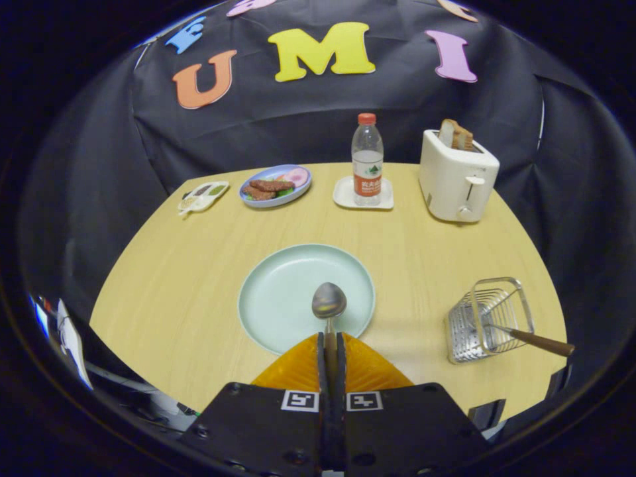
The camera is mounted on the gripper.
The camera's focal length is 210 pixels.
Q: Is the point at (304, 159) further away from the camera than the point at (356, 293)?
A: yes
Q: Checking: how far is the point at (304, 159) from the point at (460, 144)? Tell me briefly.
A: 23.7 in
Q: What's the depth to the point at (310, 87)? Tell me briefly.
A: 22.5 in from the camera.
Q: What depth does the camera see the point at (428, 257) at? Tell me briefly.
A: 13.6 in, roughly.
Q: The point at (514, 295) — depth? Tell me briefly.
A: Looks like 9.2 in.
